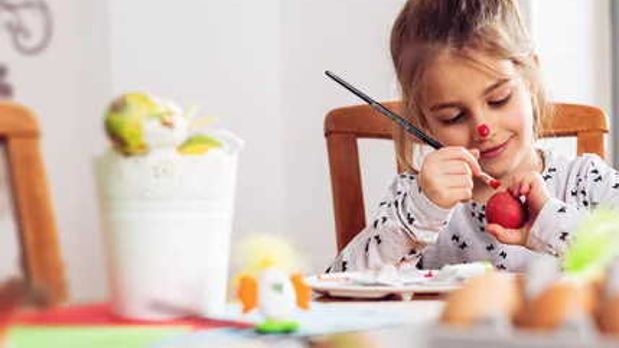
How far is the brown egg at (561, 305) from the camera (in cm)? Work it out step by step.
Edge pixels: (515, 320), (596, 292)
Actual span ≈ 3.9 cm
Span in pixels = sqrt((596 - 515)^2 + (320 - 292)^2) = 86 px
Focal length ≈ 1020 px
Distance from the camera = focal length * actual span / span in pixels = 1020 * 3.9 / 86 = 46.3 cm
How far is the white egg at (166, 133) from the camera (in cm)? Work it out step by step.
Edge pixels: (143, 133), (189, 133)
Actual span ≈ 3.5 cm
Span in pixels = 189 - 143 = 46 px
Distance from the camera = focal length * actual span / span in pixels = 1020 * 3.5 / 46 = 77.6 cm
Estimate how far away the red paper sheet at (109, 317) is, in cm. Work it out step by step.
Edge pixels: (10, 318), (247, 323)
Actual span ≈ 18.7 cm
Span in pixels = sqrt((247 - 10)^2 + (323 - 318)^2) = 237 px
Distance from the camera = focal length * actual span / span in pixels = 1020 * 18.7 / 237 = 80.5 cm
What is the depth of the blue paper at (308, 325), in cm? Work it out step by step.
Edge pixels: (156, 343), (402, 314)
Actual span ≈ 19.5 cm
Span in pixels = sqrt((402 - 156)^2 + (343 - 314)^2) = 248 px
Distance from the camera = focal length * actual span / span in pixels = 1020 * 19.5 / 248 = 80.2 cm
